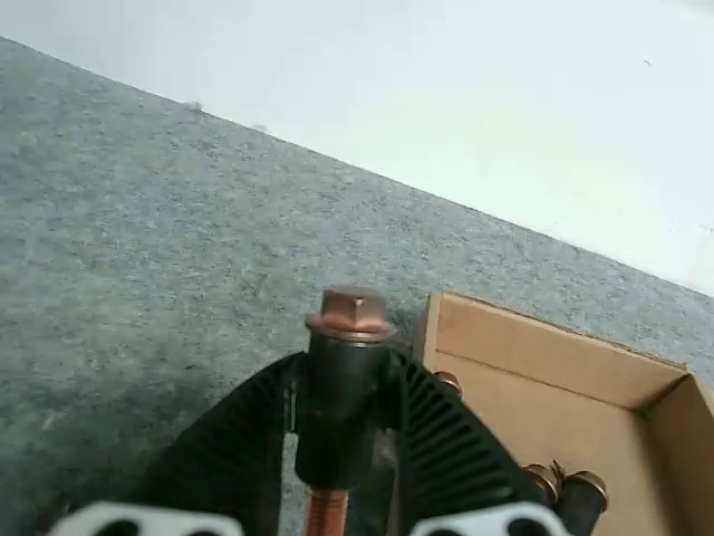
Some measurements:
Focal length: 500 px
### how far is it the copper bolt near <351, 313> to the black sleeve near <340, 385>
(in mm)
16

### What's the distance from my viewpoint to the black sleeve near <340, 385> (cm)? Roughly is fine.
11

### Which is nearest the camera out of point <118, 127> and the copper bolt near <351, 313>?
copper bolt near <351, 313>

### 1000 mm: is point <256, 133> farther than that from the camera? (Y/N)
N

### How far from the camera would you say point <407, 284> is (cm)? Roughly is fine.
33

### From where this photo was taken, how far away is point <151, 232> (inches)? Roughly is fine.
12

